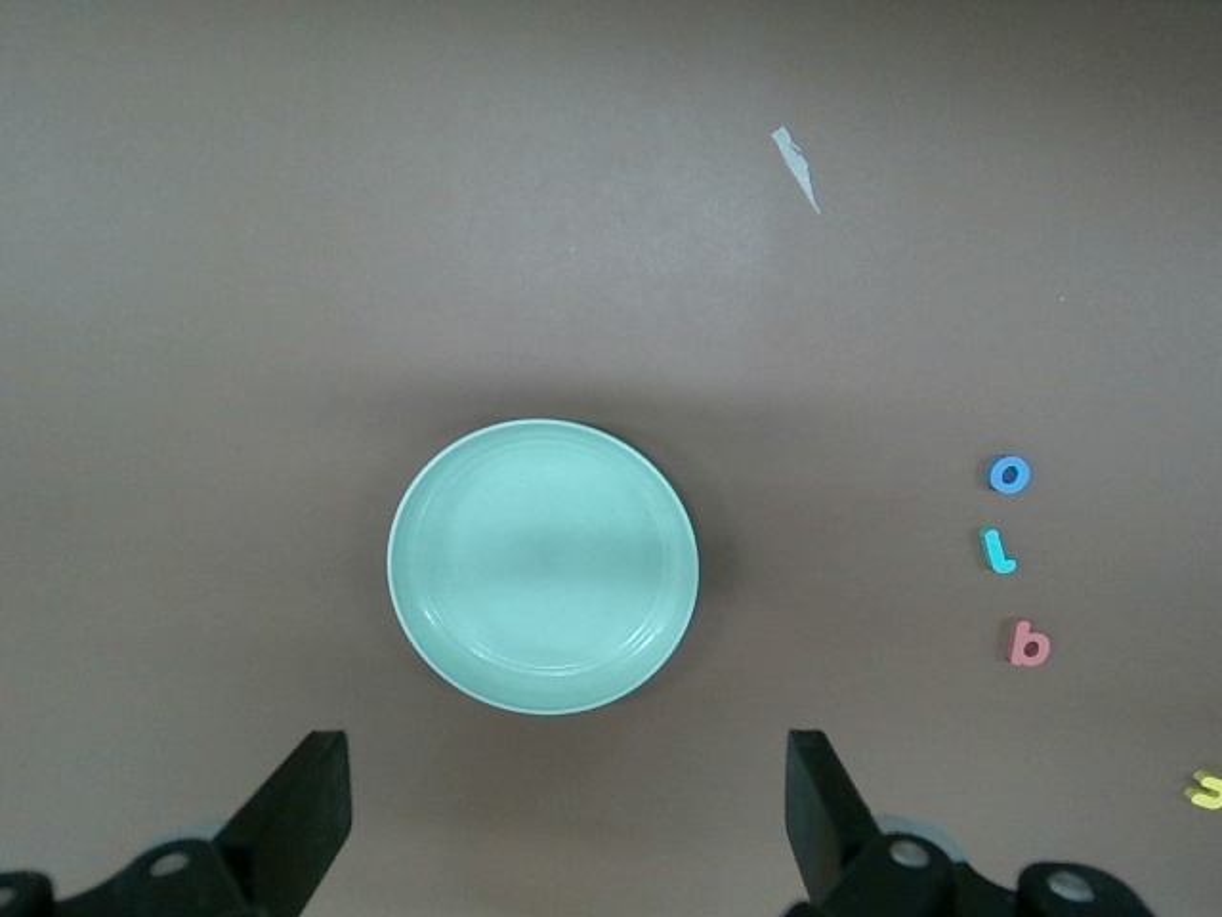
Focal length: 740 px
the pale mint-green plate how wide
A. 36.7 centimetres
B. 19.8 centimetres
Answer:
B.
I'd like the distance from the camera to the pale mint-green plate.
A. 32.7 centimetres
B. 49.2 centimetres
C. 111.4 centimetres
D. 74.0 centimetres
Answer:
B.
